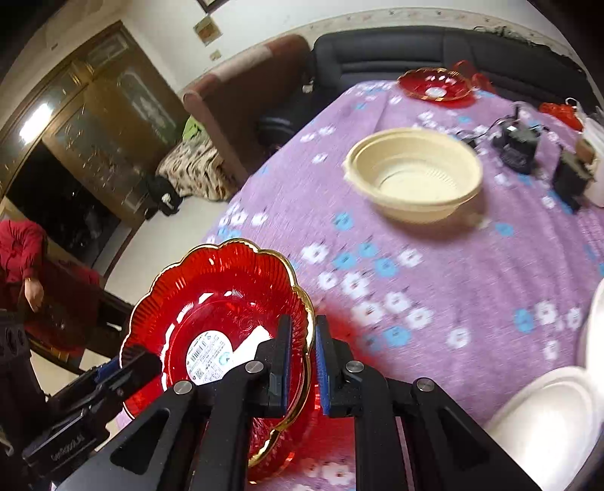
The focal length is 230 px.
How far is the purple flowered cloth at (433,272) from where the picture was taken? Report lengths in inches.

7 inches

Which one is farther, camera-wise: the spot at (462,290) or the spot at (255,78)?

The spot at (255,78)

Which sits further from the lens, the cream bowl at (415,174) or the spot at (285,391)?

The cream bowl at (415,174)

